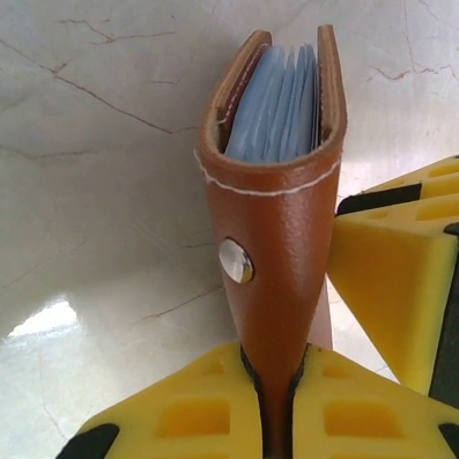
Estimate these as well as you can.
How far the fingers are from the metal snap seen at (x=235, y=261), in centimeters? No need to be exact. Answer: 4
